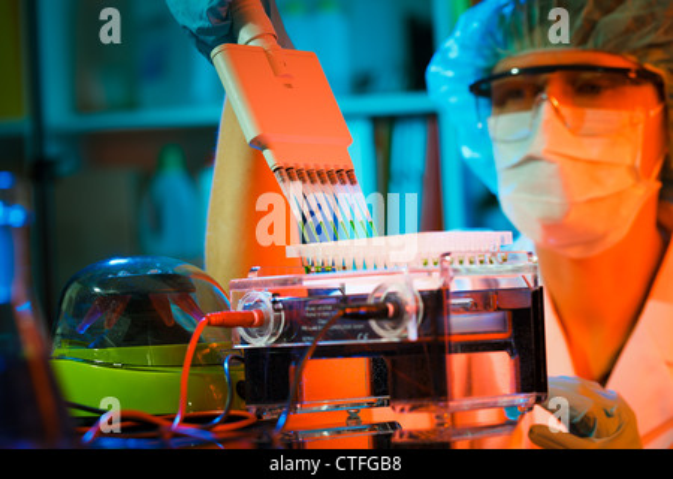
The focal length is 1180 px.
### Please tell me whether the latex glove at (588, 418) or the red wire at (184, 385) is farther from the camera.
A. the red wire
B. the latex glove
B.

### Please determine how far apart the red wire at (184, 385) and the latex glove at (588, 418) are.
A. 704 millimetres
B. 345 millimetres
B.

